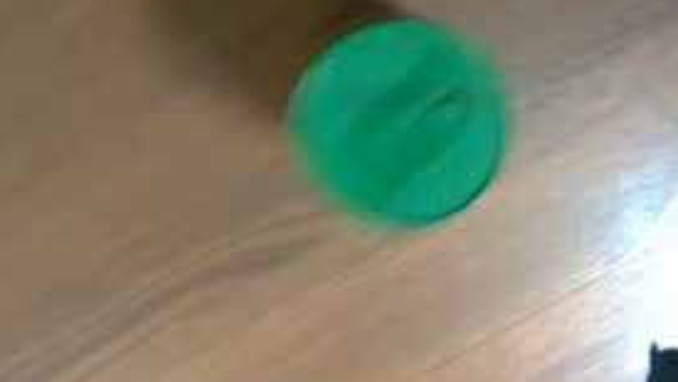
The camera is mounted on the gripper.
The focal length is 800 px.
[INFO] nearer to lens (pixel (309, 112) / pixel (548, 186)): pixel (309, 112)
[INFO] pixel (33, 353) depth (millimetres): 346
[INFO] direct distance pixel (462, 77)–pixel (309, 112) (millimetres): 46
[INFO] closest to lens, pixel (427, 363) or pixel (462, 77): pixel (462, 77)
